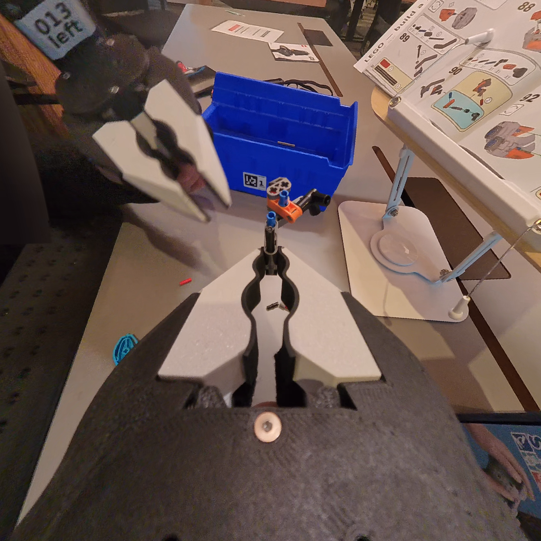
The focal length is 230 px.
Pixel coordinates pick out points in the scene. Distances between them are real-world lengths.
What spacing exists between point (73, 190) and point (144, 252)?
0.393ft

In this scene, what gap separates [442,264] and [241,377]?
40.6cm

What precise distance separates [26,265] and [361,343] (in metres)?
0.388

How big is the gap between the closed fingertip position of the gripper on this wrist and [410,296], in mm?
270

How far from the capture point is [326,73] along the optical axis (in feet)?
2.696

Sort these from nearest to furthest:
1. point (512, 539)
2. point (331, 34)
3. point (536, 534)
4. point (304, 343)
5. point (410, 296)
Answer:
1. point (512, 539)
2. point (304, 343)
3. point (536, 534)
4. point (410, 296)
5. point (331, 34)

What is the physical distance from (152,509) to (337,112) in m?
0.556

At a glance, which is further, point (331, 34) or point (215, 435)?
point (331, 34)

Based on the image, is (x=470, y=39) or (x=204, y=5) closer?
(x=470, y=39)

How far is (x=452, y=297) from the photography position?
1.079 ft

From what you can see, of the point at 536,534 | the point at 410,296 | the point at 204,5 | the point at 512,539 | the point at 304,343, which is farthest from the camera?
the point at 204,5

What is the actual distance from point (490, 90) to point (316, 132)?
316 millimetres

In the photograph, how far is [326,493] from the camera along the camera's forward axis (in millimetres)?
41

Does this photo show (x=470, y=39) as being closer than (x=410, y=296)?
Yes

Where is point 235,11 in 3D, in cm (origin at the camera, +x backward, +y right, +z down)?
(-119.7, -18.7, -136.5)

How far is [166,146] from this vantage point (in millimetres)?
195

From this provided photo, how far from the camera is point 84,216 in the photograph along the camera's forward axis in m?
0.334

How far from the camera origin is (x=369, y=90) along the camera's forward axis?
29.98 inches

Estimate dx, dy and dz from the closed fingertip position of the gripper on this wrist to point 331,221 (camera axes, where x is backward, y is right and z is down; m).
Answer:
(-0.245, 0.106, -0.070)

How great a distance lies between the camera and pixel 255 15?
1.203 m

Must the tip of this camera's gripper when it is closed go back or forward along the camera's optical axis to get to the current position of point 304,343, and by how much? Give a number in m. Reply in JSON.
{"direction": "back", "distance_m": 0.079}

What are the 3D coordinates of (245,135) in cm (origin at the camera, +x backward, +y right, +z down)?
(-51.7, -5.7, -30.7)

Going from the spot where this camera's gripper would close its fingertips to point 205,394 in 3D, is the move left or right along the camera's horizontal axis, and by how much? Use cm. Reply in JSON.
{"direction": "left", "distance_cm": 1.7}

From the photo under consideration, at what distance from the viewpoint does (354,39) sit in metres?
3.717

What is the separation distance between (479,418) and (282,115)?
55.5 cm

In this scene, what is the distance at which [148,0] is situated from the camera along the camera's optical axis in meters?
1.819

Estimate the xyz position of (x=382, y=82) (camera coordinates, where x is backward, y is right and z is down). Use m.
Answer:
(-0.288, 0.142, -0.239)
